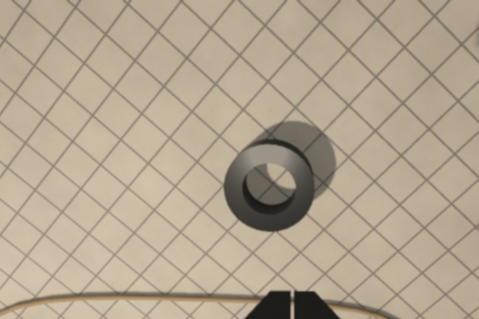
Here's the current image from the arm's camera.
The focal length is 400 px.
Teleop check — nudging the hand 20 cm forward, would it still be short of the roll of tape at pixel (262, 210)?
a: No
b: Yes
a
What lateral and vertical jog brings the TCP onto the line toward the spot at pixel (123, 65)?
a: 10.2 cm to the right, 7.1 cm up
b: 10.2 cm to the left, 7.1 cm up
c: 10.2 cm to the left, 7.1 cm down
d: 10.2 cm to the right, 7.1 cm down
b
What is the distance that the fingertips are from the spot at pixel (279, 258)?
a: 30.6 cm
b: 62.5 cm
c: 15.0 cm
c
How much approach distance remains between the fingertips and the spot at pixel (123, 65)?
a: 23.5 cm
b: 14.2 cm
b
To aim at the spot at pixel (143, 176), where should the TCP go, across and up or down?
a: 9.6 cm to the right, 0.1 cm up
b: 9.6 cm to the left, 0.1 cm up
b
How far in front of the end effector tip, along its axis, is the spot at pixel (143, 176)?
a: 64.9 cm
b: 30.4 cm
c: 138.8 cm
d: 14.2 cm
d
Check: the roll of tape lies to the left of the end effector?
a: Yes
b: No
a
